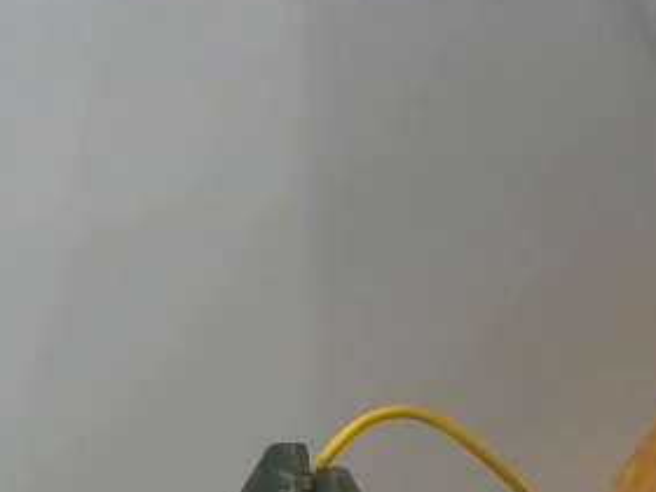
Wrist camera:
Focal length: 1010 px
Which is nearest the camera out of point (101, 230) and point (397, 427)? Point (101, 230).
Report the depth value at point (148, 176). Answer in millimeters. 749 mm.
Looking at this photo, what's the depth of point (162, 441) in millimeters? 749 mm.
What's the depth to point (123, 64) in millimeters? 742 mm.
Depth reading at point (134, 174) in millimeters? 745 mm.
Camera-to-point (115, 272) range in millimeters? 736 mm.
